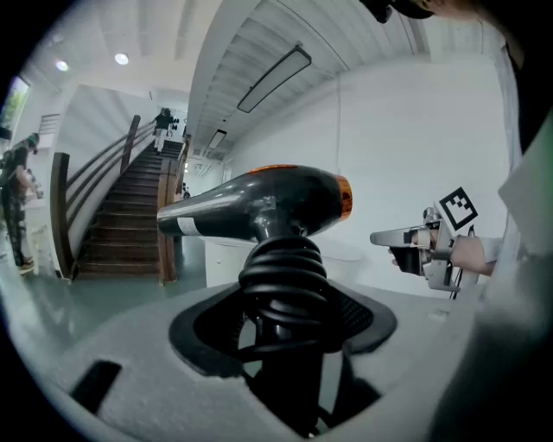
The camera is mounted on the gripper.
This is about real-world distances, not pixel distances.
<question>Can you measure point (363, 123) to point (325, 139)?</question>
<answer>My estimate is 0.40 metres.</answer>
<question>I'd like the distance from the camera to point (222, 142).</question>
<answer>Around 3.26 metres.</answer>
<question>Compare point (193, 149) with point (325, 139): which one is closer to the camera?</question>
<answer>That would be point (325, 139).</answer>
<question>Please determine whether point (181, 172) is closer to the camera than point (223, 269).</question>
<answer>No</answer>
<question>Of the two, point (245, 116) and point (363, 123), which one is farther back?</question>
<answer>That's point (245, 116).</answer>
